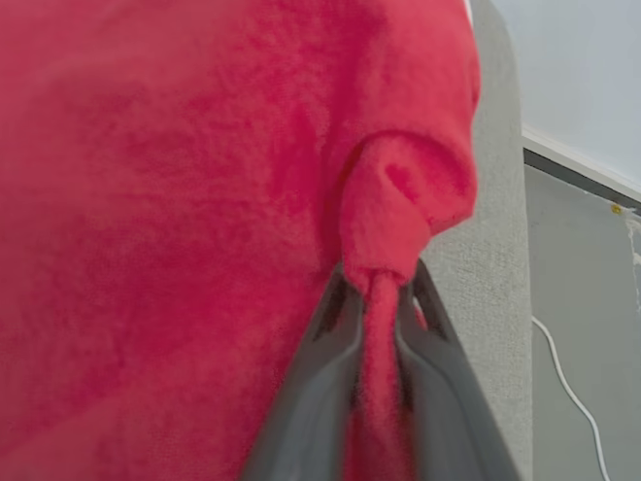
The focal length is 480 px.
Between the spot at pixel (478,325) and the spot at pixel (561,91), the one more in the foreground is the spot at pixel (478,325).
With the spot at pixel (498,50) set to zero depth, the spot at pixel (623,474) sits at 30.1 cm.
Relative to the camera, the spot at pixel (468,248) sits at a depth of 25.3 cm.
